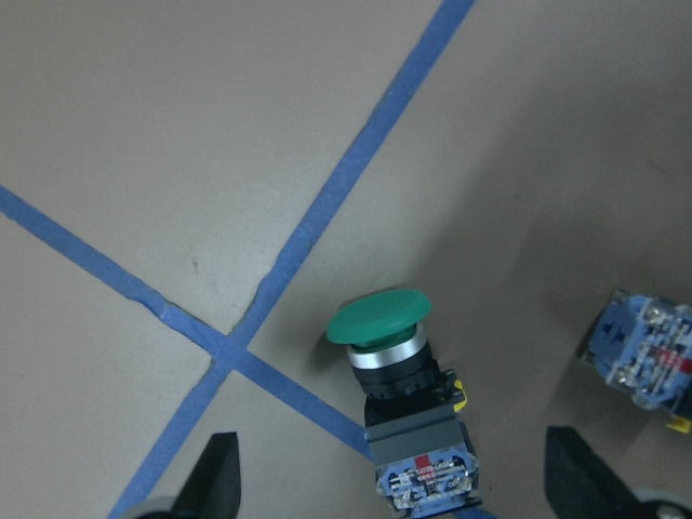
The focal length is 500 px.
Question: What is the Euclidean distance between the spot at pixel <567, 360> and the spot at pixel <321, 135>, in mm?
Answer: approx. 131 mm

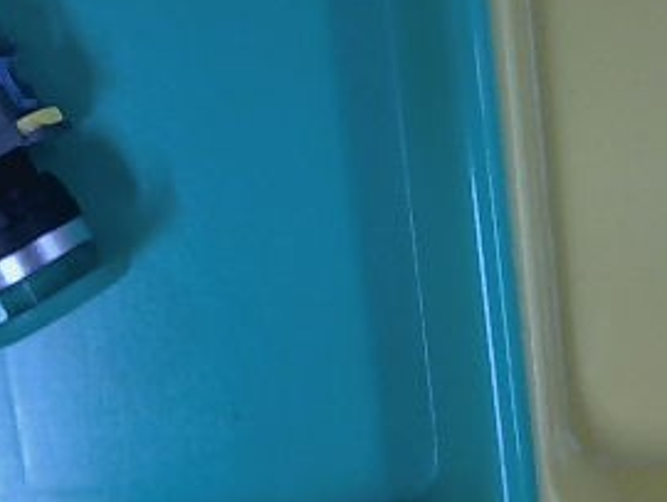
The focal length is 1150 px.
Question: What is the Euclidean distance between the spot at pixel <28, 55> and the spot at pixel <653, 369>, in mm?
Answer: approx. 178 mm

